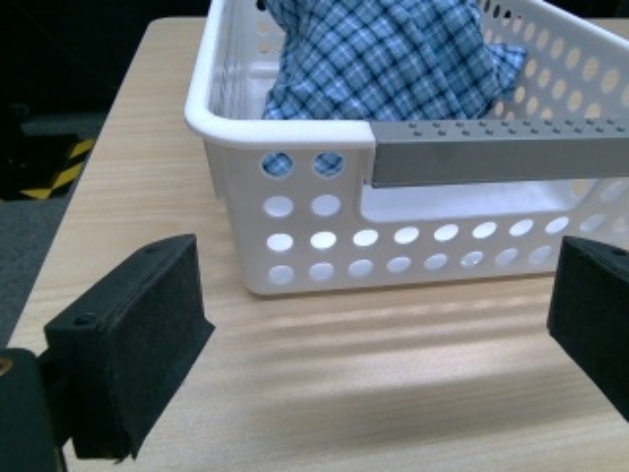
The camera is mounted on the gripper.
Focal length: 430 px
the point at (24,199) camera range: 123.7 cm
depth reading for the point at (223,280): 16.9 cm
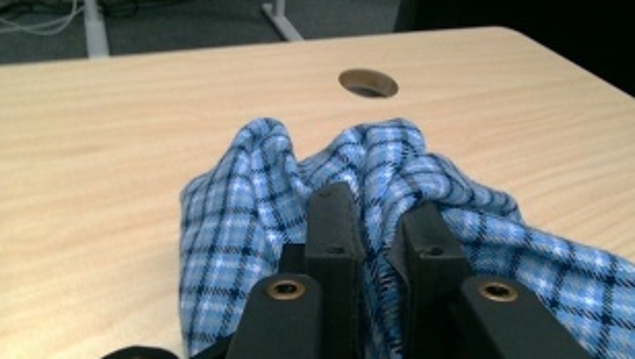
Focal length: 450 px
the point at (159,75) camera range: 34.2 cm
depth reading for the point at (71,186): 23.9 cm
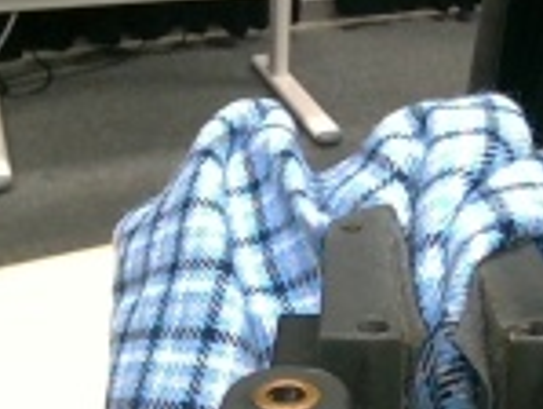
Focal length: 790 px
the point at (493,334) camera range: 8.1 cm
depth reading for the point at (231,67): 231.7 cm
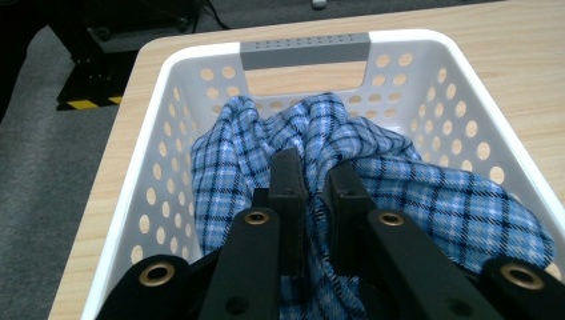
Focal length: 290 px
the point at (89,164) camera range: 102.1 cm
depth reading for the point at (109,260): 10.8 cm
